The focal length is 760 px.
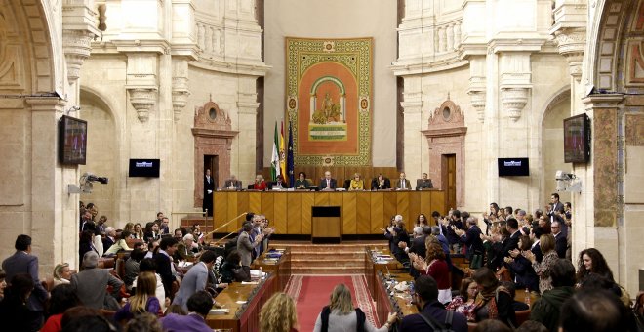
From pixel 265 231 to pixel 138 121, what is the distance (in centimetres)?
503

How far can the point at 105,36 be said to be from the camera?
17500mm

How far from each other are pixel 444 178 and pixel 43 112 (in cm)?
1229

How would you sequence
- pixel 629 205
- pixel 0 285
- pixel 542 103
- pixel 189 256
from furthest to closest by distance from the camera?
1. pixel 542 103
2. pixel 189 256
3. pixel 629 205
4. pixel 0 285

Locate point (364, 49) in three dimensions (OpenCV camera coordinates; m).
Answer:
(1.26, -3.46, 22.61)

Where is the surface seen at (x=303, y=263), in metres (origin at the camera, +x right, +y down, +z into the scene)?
(-0.40, 2.14, 16.81)

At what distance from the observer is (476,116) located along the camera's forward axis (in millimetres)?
19031

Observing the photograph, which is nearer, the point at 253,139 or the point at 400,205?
the point at 400,205

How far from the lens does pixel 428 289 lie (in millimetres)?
5000

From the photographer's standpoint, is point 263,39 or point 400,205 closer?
point 400,205

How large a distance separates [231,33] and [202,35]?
1.20m

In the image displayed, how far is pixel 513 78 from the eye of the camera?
16906mm

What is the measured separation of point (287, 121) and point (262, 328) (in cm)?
1761

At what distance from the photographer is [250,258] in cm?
1235

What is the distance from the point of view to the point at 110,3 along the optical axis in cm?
1766

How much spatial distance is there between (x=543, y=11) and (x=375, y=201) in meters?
5.78

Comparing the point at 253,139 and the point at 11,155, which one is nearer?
the point at 11,155

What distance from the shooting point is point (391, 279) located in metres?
10.3

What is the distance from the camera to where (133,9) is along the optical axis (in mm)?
17375

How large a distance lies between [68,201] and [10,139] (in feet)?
3.97

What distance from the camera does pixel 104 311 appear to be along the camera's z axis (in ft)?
22.2

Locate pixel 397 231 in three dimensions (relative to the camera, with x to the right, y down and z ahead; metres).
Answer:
(1.39, 1.21, 13.98)

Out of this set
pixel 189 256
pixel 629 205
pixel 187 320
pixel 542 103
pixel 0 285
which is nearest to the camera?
pixel 187 320
